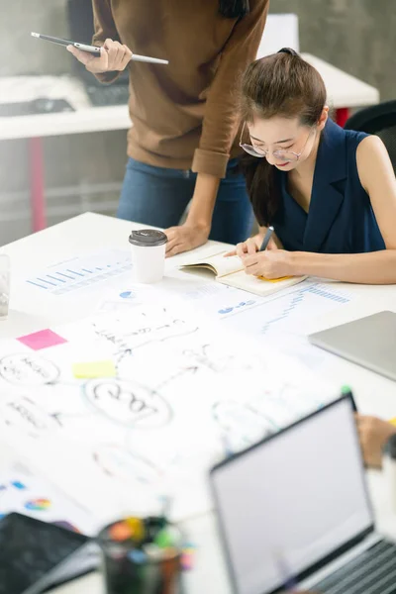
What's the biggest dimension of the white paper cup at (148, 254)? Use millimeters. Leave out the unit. 106
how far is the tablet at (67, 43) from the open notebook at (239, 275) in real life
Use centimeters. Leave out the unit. 67.9
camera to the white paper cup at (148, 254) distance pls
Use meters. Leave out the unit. 2.457
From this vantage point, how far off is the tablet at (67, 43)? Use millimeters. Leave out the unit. 2747
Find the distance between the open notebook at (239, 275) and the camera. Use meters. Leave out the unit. 2.513
